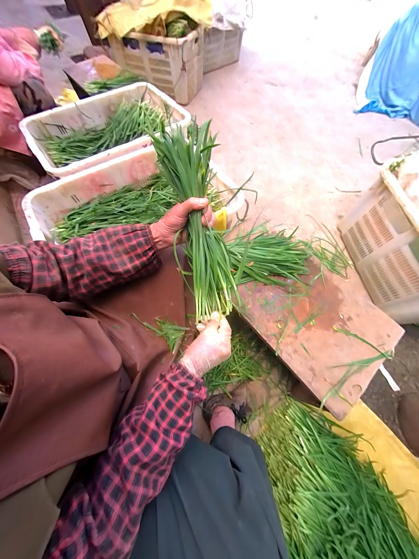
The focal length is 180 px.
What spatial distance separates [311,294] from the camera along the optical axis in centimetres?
58.5

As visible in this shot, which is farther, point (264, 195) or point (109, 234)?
point (264, 195)

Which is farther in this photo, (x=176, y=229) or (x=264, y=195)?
(x=264, y=195)

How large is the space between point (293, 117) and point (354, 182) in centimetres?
77.9

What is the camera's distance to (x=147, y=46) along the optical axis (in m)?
1.176

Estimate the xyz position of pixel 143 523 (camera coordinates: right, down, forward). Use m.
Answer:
(-0.107, 0.392, 0.284)

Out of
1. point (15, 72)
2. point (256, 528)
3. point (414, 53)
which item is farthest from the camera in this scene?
point (414, 53)

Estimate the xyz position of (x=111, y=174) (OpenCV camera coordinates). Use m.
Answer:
(-0.392, -0.420, 0.705)

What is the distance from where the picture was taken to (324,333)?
1.779 feet

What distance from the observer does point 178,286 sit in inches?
18.53

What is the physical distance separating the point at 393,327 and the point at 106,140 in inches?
57.06

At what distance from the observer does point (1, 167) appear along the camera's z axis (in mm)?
957

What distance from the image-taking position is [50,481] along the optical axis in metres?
0.171

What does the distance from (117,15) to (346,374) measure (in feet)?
6.930

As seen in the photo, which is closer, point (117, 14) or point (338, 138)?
point (117, 14)

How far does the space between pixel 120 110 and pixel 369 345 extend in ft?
4.839

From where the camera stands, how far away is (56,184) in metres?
0.643

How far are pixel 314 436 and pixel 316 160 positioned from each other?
5.226ft

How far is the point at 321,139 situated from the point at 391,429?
5.943ft

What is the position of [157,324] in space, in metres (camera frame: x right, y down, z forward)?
(-0.139, 0.119, 0.470)

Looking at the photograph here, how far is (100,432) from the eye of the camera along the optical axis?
23.8cm

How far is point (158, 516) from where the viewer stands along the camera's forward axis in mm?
282

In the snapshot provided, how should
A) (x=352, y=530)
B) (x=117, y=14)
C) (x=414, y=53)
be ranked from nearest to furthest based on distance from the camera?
(x=352, y=530)
(x=117, y=14)
(x=414, y=53)
